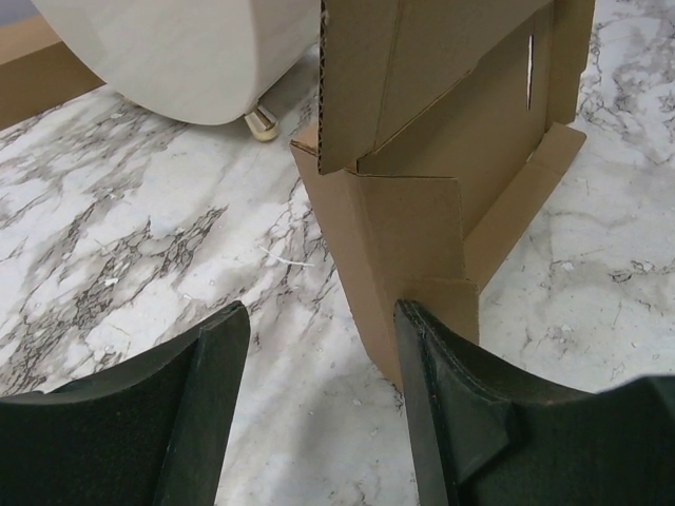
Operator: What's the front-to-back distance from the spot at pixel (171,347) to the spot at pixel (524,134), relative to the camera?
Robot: ~18.9 cm
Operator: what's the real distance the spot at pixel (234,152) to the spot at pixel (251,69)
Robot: ~8.6 cm
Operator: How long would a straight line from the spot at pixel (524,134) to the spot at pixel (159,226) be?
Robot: ~26.7 cm
